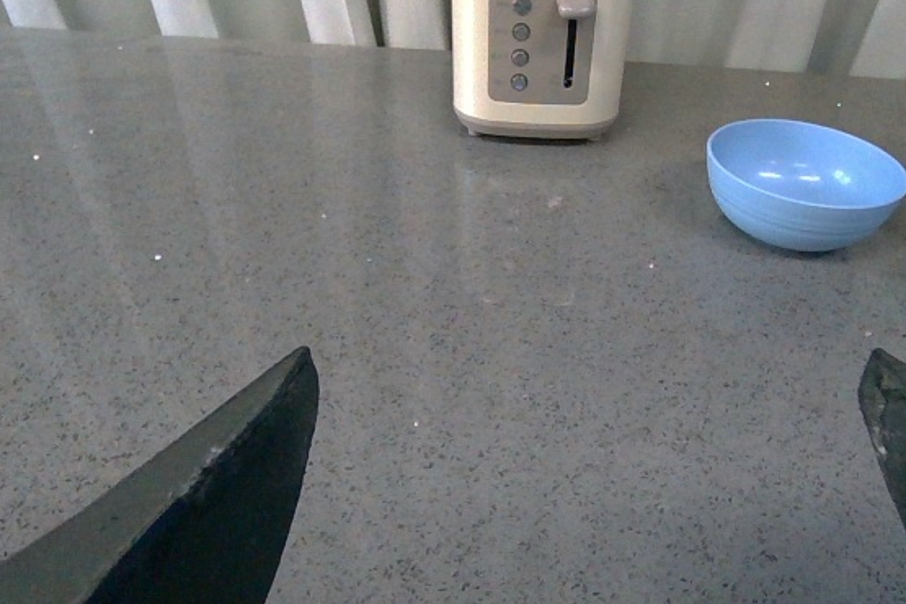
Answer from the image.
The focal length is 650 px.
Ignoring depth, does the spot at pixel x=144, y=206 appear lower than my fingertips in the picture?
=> No.
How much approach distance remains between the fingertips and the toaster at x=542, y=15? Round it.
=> Around 45 cm.
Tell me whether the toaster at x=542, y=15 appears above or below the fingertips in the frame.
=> Above.
